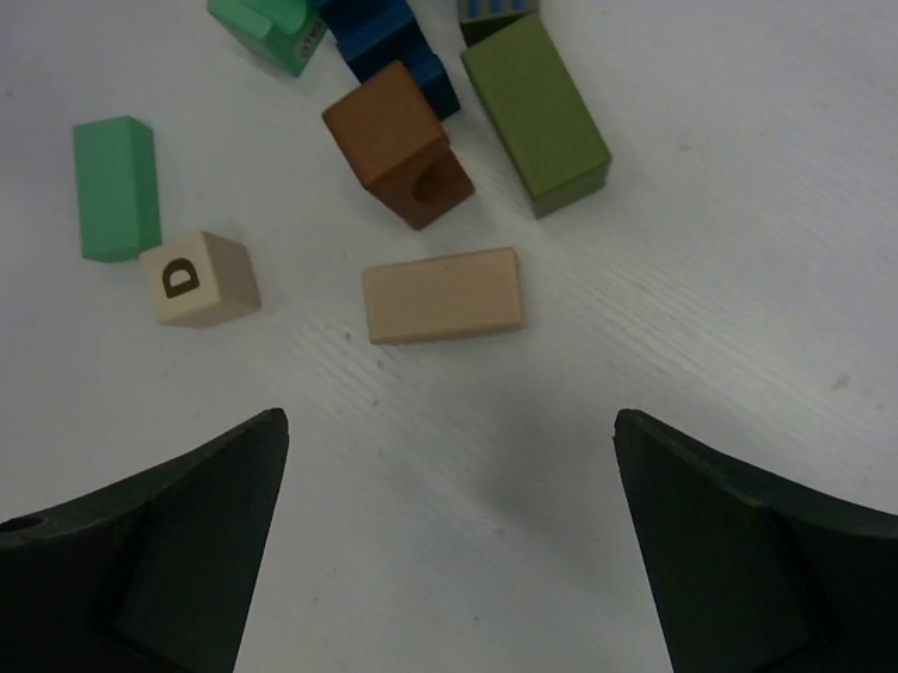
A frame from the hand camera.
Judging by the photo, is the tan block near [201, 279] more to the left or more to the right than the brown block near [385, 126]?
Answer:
left
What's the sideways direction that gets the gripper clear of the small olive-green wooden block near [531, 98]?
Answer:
left
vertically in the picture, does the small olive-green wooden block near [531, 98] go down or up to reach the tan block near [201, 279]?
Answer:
down
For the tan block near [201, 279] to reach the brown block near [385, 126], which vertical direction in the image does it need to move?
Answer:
up
